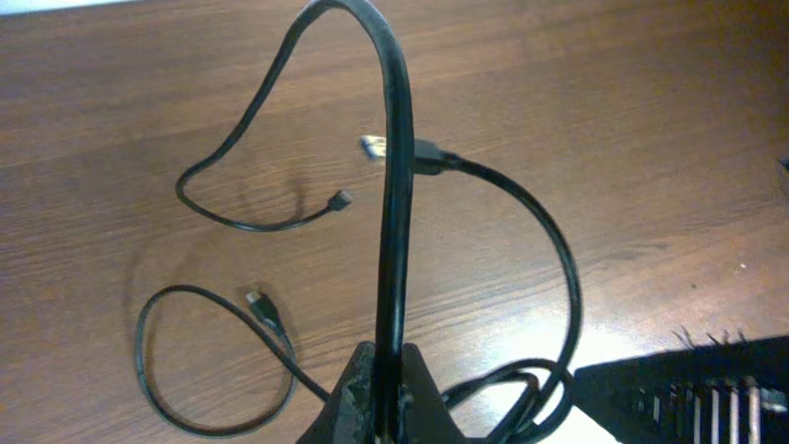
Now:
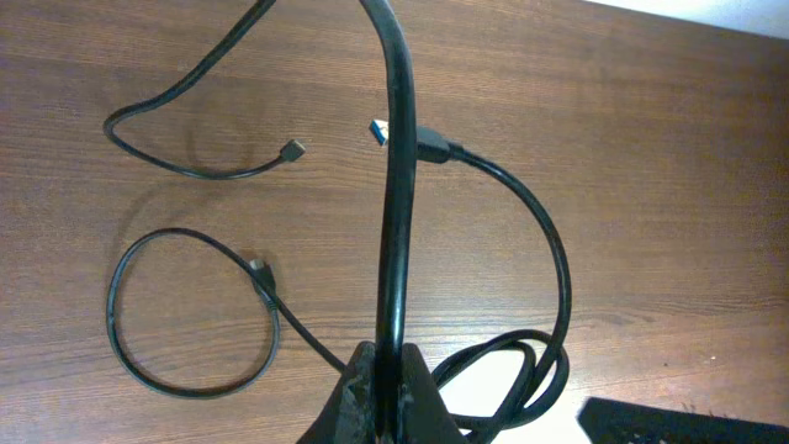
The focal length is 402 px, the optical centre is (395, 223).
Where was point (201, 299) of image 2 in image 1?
[211, 343]
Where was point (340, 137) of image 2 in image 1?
[301, 156]
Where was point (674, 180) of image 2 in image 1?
[648, 101]
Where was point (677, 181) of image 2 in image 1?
[651, 102]
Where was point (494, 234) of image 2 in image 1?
[478, 206]
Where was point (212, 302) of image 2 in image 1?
[223, 344]
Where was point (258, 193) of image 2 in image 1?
[238, 230]
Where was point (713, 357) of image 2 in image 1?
[743, 264]
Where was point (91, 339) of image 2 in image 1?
[121, 407]
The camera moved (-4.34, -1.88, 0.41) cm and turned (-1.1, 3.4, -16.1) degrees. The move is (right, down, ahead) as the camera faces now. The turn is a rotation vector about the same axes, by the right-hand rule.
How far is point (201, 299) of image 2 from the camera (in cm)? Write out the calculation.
In image 1: (211, 343)
Lens distortion: small
Without the rotation = (211, 343) rotated by (1.1, -3.4, 16.1) degrees = (156, 278)
Shift in x = 156 − 201 = -45 px
Pixels from centre = 156 − 395 = -239 px
Depth = (focal length × move right − pixels from centre × move ahead) / shift = (402 × (-4.34) − (-239) × 0.41) / (-45) = (-1744.68 − (-97.99)) / (-45) = -1646.69 / (-45) = 36.6 cm
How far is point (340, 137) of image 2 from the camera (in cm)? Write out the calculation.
In image 1: (301, 156)
Lens distortion: small
Without the rotation = (301, 156) rotated by (1.1, -3.4, 16.1) degrees = (299, 120)
Shift in x = 299 − 340 = -41 px
Pixels from centre = 299 − 395 = -96 px
Depth = (focal length × move right − pixels from centre × move ahead) / shift = (402 × (-4.34) − (-96) × 0.41) / (-41) = (-1744.68 − (-39.36)) / (-41) = -1705.32 / (-41) = 41.6 cm
